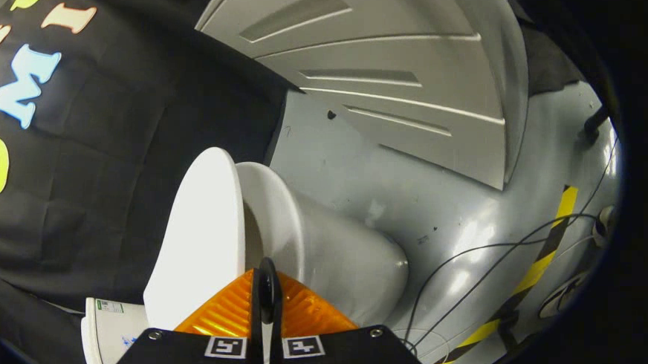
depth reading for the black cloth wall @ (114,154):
63.1 centimetres
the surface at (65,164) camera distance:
49.5 centimetres
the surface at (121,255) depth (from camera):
71.7 centimetres
